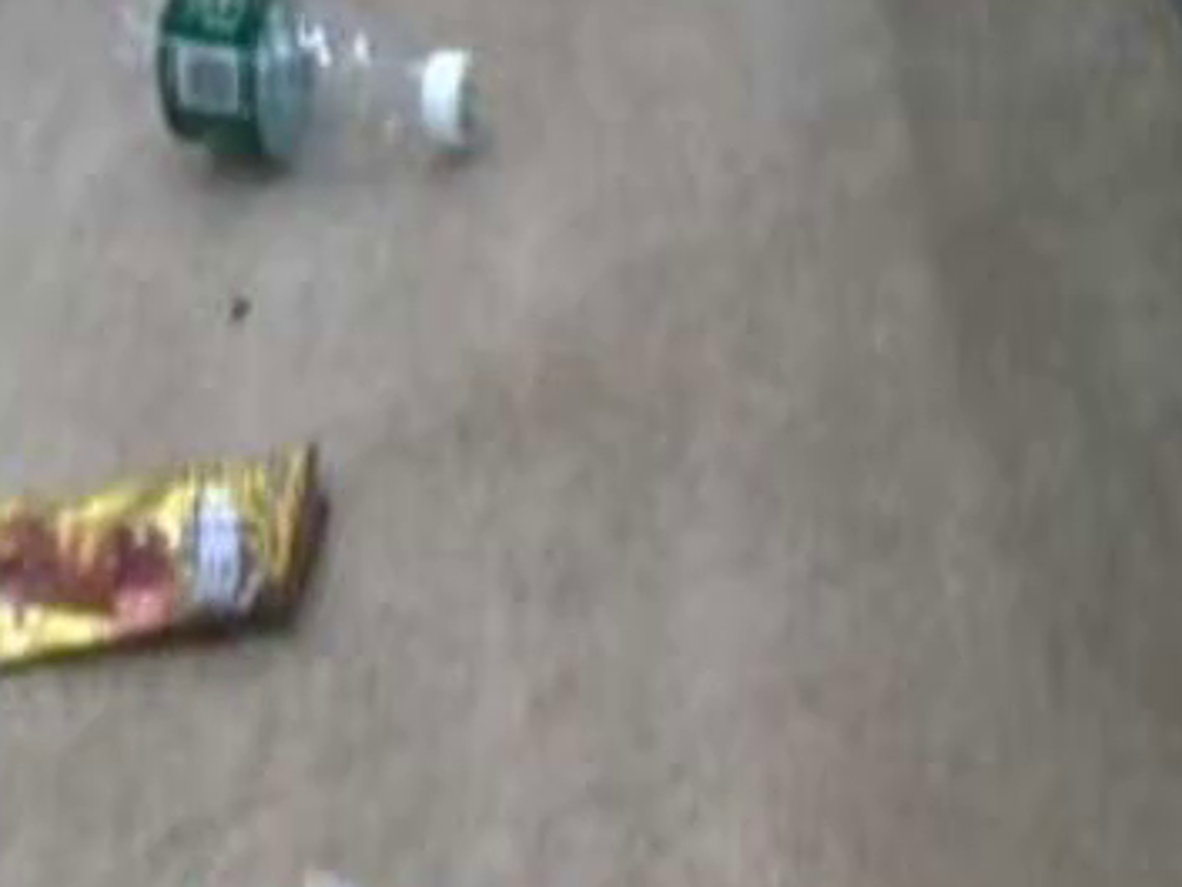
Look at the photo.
The camera sees the bottle at a depth of 74.8 cm.
End to end, the bottle spans about 15.2 cm.
The depth of the snack bag @ x=175, y=553 is 62.0 cm.
